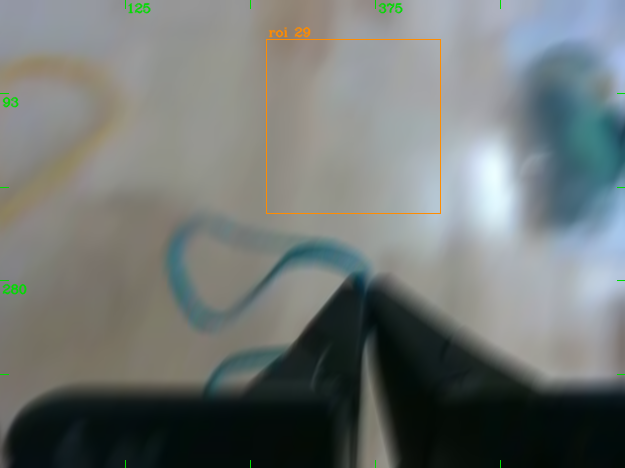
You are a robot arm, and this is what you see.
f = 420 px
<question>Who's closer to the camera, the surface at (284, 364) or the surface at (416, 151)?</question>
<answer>The surface at (284, 364).</answer>
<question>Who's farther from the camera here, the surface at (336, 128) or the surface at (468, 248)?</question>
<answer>It's the surface at (468, 248).</answer>
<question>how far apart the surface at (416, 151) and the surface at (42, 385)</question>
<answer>Close to 19.5 centimetres.</answer>
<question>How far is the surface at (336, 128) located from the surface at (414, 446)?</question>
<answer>Close to 16.2 centimetres.</answer>
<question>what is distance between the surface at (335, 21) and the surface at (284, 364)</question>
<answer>Approximately 20.3 centimetres.</answer>
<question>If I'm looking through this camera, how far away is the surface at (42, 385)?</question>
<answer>It's about 13.2 centimetres away.</answer>
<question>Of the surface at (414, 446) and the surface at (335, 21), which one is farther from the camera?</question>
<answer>The surface at (335, 21).</answer>
